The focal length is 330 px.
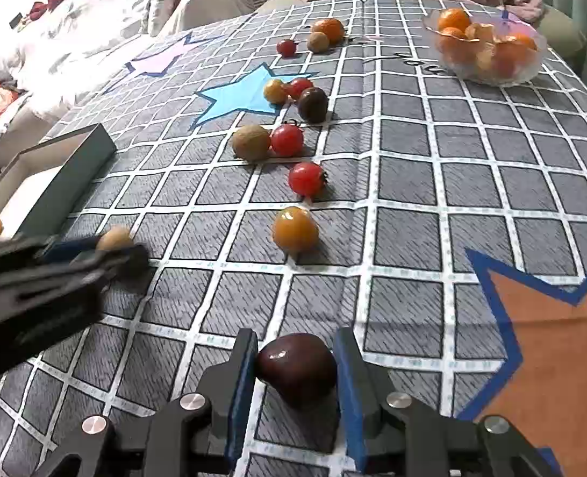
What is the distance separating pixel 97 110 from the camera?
1.374 ft

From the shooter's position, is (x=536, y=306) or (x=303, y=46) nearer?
(x=536, y=306)

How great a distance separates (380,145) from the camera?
0.205 metres

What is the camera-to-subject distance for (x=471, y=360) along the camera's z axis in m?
0.115

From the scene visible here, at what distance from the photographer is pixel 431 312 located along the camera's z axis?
133 mm

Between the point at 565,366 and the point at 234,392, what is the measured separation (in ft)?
0.449

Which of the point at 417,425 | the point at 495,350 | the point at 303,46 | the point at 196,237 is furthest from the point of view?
the point at 303,46

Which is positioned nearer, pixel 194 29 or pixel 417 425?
pixel 417 425

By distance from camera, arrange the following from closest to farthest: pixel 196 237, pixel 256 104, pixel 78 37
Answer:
pixel 196 237 → pixel 256 104 → pixel 78 37

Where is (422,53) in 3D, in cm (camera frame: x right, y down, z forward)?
(13.9, -20.2, 29.9)

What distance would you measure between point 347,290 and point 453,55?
0.236 meters

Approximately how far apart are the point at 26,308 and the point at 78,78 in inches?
63.43

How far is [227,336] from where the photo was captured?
14.7cm

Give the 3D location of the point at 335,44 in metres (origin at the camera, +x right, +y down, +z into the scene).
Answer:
(0.050, -0.232, 0.344)

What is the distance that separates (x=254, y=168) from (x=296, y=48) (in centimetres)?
23.8

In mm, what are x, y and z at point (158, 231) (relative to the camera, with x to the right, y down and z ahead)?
(-88, -5, 204)

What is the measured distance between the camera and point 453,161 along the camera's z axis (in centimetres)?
18.8

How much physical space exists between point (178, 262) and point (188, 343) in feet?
0.171

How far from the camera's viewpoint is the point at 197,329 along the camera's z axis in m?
0.152

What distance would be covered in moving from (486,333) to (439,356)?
2.4 centimetres

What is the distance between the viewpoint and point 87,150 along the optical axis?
264 millimetres

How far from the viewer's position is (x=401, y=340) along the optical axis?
128 millimetres

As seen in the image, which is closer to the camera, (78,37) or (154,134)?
(154,134)
